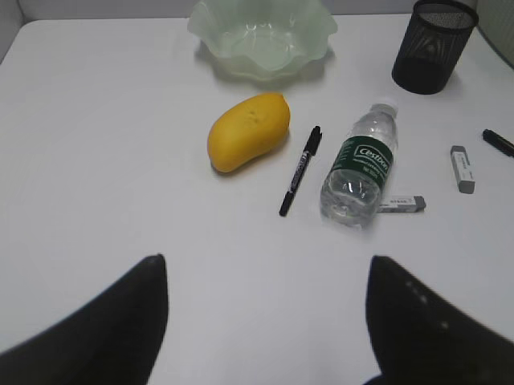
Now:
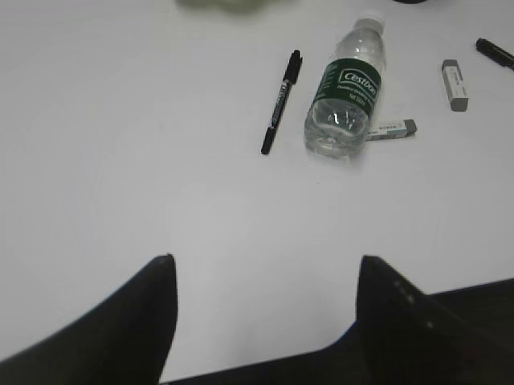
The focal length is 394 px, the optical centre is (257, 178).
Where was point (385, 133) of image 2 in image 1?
[396, 207]
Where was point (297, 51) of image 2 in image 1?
[318, 127]
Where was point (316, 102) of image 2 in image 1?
[332, 171]
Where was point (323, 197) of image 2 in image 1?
[334, 261]
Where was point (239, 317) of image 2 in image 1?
[246, 371]
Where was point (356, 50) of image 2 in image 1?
[371, 129]
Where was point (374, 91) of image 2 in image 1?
[386, 166]
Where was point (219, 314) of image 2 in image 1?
[227, 365]
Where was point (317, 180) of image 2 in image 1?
[330, 244]
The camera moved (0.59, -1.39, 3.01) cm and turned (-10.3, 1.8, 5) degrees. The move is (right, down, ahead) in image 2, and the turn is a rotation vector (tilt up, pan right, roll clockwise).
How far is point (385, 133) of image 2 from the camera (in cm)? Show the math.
In image 1: (396, 207)
Lens distortion: small
Corrected for the turn = (396, 207) rotated by (10.3, -1.8, -5) degrees = (382, 124)
Disparity in y = 124 − 133 = -9 px, too small to triangulate
Depth by eye ≈ 39.4 cm
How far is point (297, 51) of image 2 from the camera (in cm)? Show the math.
In image 1: (318, 127)
Lens distortion: small
Corrected for the turn = (318, 127) rotated by (10.3, -1.8, -5) degrees = (300, 48)
Disparity in x = 300 − 297 = 3 px, too small to triangulate
Depth by eye ≈ 44.7 cm
